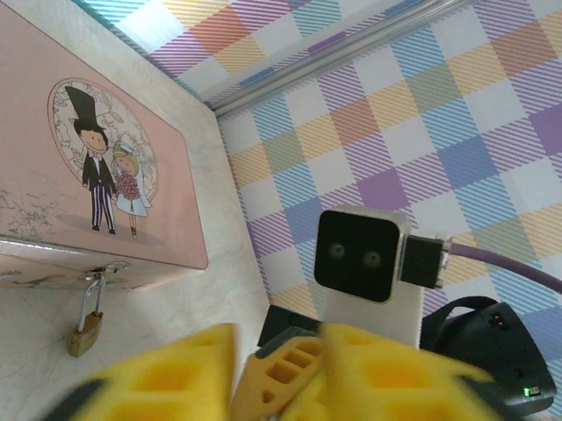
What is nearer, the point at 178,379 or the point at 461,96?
the point at 178,379

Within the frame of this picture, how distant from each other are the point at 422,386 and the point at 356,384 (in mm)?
13

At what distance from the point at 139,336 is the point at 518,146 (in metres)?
0.742

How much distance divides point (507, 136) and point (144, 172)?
2.277ft

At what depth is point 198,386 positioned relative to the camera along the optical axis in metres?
0.062

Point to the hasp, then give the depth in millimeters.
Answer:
(107,270), 262 millimeters

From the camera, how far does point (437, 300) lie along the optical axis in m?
0.691

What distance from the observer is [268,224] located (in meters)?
0.818

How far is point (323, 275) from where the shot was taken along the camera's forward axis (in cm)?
17.6

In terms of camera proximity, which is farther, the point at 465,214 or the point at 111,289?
the point at 465,214

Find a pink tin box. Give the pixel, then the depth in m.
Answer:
(35, 79), 0.239 m

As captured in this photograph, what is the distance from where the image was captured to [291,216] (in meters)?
0.802

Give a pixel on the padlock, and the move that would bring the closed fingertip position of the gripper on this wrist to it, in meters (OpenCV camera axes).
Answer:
[85, 333], offset (-0.155, 0.064, 0.183)

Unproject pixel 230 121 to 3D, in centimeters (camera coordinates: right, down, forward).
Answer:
(-11.6, -23.0, 87.7)

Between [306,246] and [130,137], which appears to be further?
[306,246]

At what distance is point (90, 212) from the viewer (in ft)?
0.801

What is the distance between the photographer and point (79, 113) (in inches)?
10.57

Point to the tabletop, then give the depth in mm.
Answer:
(167, 303), 423 mm

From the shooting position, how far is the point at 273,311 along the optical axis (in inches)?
7.33

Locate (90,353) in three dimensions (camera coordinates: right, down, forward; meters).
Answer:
(-0.163, 0.125, 0.300)

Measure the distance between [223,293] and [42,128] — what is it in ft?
1.274
